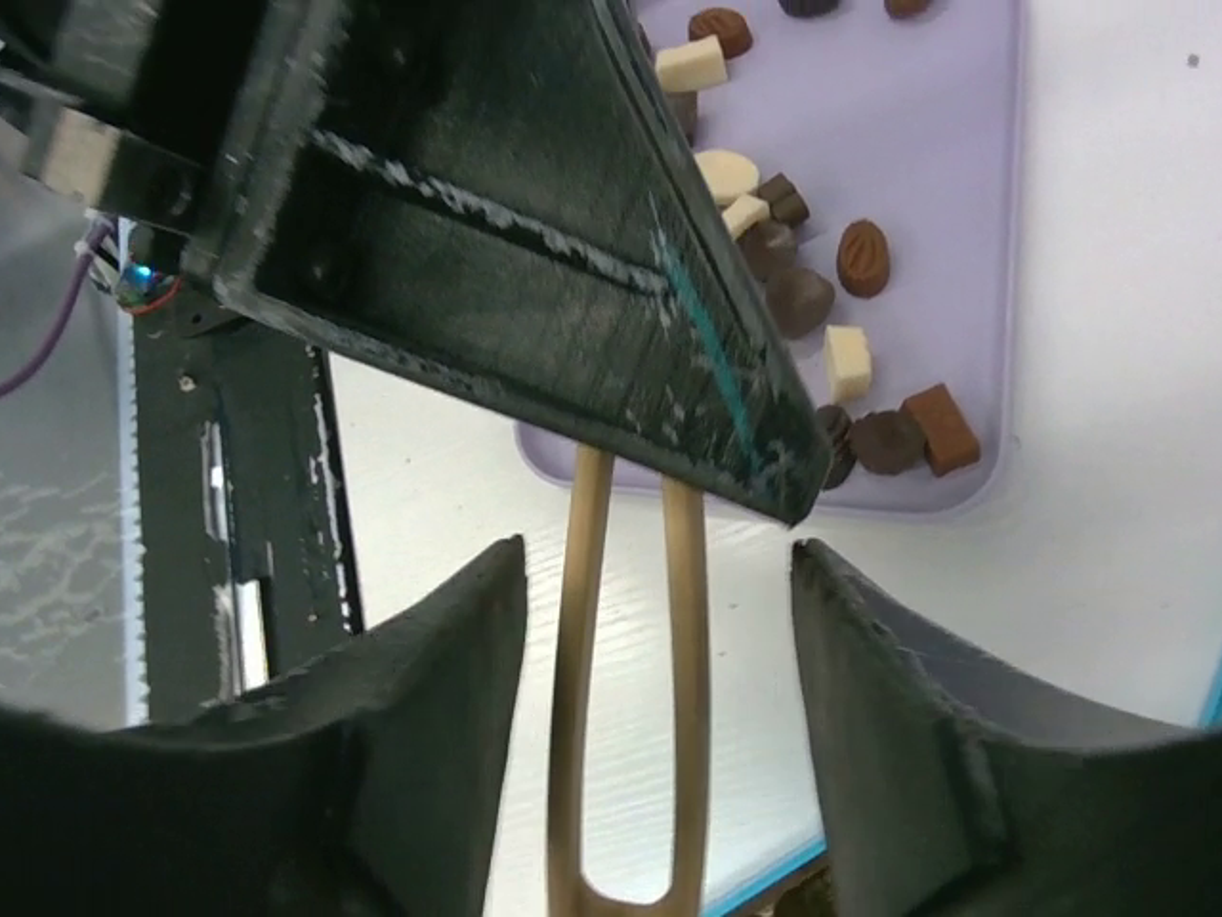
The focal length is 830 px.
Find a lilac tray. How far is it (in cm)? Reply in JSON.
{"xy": [863, 104], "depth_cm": 41.4}
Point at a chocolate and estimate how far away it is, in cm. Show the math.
Location: (797, 291)
Opposite edges: (781, 270), (818, 326)
Size in pixels = sqrt((818 - 781)**2 + (326 - 270)**2) = 67 px
True size ~ 3.2 cm
Distance from the camera = focal length * true size / size in pixels = 830 * 3.2 / 67 = 39.6 cm
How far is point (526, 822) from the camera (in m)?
0.344
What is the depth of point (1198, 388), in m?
0.334
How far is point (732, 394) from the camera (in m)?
0.112
